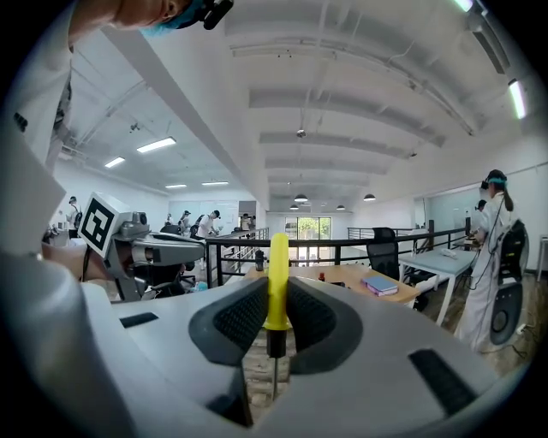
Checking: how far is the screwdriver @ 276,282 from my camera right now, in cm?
10.7 cm from the camera.

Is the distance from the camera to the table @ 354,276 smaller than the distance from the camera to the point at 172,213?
yes

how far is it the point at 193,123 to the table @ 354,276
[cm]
About 212.1 cm, straight-line.

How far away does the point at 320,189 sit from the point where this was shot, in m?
About 6.652 m.

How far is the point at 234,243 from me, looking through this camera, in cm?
142.4 cm from the camera.

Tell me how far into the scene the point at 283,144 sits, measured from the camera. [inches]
I'd estimate 151.8 in.

